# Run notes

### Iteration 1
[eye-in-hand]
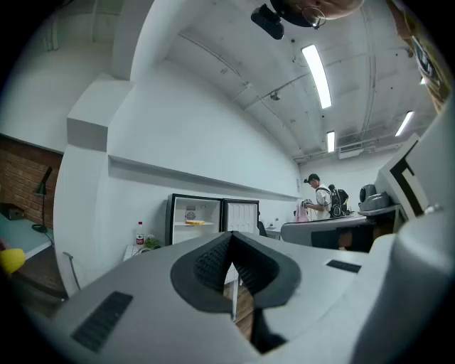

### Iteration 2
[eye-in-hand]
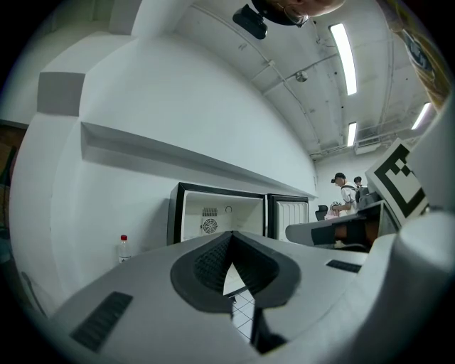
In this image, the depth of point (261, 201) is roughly 52 cm.
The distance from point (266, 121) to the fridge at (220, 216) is 136 cm.
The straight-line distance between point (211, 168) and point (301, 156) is 245 cm.
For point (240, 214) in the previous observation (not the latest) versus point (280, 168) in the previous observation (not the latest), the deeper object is point (280, 168) in the previous observation (not the latest).
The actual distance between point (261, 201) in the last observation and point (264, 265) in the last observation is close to 47 cm.
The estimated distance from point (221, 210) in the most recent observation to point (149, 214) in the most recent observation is 40 cm.
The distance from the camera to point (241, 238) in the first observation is 9 cm.
